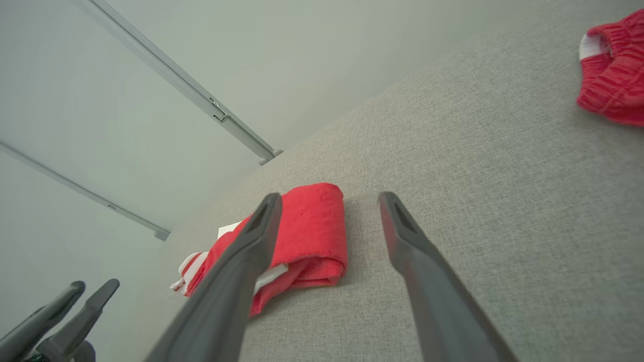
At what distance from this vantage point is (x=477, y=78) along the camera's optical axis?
0.791 feet

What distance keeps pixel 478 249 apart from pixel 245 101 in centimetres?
71.9

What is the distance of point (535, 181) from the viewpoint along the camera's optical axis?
0.151 metres

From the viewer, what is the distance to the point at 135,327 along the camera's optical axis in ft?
1.517

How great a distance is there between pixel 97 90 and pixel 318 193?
2.948 feet

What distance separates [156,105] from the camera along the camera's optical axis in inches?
29.80

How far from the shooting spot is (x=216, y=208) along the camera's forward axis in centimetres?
51.0

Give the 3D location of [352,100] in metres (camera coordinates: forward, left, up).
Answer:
(0.683, -0.082, 0.221)

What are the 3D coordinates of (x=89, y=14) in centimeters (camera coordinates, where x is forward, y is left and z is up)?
(55.8, 56.4, 40.1)

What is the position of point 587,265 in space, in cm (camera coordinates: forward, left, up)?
(11.4, -12.9, -4.2)

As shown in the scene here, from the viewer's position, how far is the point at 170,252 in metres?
0.560

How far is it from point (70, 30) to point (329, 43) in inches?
26.36

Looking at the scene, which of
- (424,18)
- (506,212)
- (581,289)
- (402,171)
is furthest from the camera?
(424,18)

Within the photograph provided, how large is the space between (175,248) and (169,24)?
532 millimetres

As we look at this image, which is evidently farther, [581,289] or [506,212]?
[506,212]

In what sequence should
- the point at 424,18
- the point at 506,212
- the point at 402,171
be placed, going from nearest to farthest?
the point at 506,212 → the point at 402,171 → the point at 424,18

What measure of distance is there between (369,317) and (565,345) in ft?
0.338

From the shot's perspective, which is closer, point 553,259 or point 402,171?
point 553,259

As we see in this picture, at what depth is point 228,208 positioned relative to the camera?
0.456m

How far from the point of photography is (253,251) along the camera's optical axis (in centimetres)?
7.9

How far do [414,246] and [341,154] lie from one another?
0.239 metres

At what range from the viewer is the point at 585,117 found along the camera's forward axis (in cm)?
15.3

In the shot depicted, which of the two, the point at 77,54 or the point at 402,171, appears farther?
the point at 77,54
